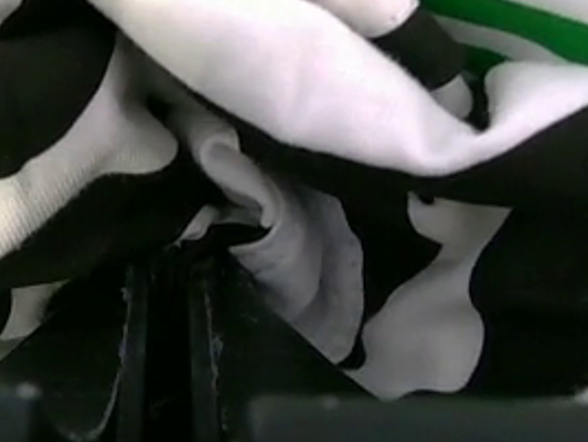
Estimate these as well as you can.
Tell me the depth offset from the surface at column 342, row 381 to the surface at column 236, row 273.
Approx. 1.3in.
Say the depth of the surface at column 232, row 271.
Approx. 4.7in.
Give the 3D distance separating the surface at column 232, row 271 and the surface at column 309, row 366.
Approx. 1.3in.
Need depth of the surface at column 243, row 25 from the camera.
Approx. 4.3in.
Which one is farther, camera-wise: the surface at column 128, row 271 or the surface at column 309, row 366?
The surface at column 128, row 271.
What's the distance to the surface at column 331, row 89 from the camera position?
Approx. 4.3in.
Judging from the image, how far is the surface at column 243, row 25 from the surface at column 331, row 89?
Approx. 0.6in.
